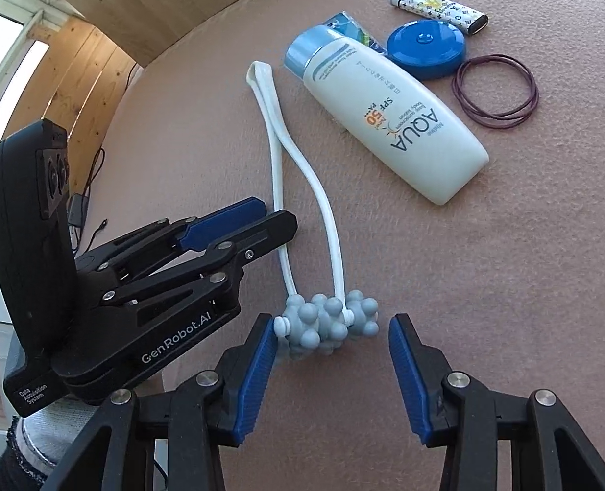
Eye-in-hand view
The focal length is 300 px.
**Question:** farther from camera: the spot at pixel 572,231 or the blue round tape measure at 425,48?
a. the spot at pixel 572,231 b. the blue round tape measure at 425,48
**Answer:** b.

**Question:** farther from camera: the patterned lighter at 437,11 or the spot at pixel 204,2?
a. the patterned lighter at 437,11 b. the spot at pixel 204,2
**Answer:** b.

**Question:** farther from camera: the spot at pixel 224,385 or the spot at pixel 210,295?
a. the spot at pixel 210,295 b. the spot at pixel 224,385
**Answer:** a.

